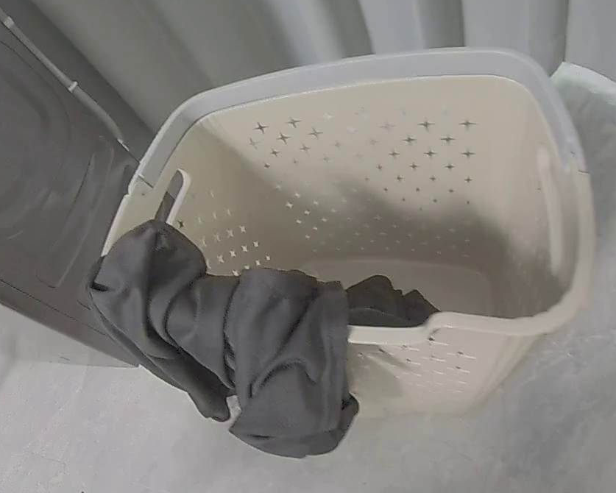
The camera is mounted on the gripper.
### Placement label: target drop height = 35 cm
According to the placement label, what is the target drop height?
35 cm

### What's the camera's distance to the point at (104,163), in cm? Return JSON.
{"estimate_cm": 64.0}

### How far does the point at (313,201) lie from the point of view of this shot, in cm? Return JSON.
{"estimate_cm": 54.7}

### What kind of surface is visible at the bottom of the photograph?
A light grey floor

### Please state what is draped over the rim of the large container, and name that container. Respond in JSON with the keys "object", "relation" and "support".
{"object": "dark grey garment", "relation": "draped over the rim of", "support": "laundry basket"}

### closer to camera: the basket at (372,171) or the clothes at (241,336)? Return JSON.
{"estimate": "clothes"}

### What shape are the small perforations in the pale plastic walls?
Four-pointed stars

